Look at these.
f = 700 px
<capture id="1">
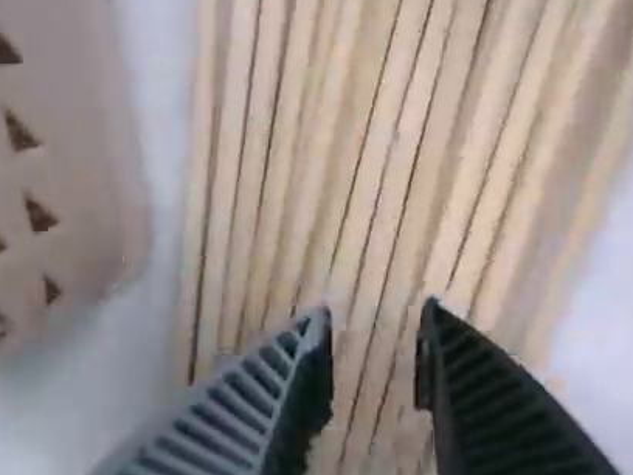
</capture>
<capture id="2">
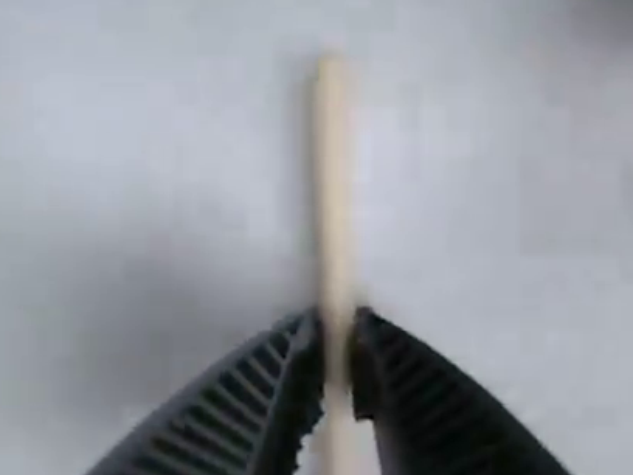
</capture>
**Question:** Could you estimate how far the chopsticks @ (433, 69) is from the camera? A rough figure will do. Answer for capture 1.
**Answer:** 6in.

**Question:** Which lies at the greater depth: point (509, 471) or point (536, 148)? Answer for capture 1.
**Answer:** Point (536, 148).

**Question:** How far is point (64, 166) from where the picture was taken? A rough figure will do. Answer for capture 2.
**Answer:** 5in.

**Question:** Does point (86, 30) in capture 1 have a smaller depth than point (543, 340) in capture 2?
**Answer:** No.

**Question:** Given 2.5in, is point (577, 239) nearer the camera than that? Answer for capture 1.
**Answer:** No.

